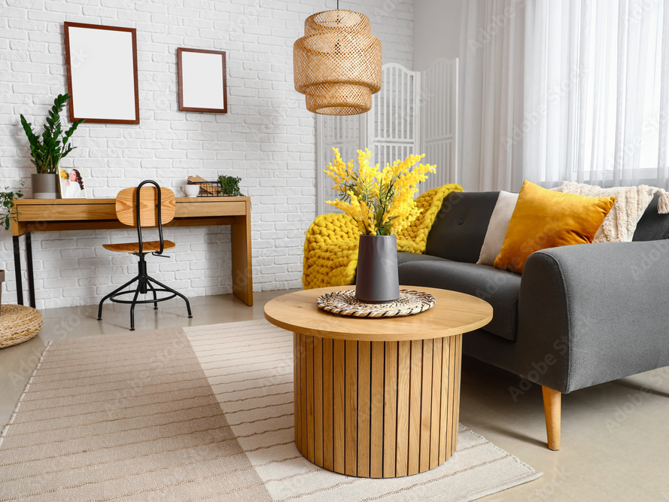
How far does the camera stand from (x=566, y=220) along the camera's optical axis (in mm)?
1876

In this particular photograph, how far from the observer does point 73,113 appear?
133 inches

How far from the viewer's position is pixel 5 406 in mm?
1790

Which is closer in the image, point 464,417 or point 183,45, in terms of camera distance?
point 464,417

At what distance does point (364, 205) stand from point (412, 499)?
2.51 feet

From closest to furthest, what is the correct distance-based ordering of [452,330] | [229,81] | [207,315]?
1. [452,330]
2. [207,315]
3. [229,81]

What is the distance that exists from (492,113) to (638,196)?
1.84 meters

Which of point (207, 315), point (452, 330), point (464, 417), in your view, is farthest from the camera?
point (207, 315)

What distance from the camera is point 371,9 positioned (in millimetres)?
4263

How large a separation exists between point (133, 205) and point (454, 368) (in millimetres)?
2285

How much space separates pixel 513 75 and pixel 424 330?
2728mm

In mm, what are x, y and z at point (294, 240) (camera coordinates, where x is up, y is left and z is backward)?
(88, 335, -4120)

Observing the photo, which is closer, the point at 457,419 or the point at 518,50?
the point at 457,419

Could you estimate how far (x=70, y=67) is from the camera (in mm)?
3354

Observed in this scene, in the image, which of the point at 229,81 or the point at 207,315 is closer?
the point at 207,315

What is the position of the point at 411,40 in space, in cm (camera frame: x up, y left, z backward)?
(191, -70, -444)

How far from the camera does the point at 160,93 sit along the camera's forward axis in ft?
11.8

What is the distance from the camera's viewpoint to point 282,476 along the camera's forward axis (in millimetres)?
1309

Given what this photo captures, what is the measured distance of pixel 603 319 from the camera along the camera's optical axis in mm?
1453

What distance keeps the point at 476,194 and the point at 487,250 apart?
1.76 ft

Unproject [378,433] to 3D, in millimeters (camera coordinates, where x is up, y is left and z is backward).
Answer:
(-475, -113, -1269)

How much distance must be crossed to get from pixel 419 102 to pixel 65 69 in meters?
2.57

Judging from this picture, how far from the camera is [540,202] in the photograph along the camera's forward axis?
79.1 inches
